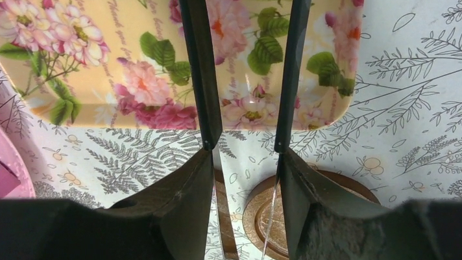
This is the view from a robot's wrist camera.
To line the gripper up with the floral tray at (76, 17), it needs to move 9.9 cm to the left.
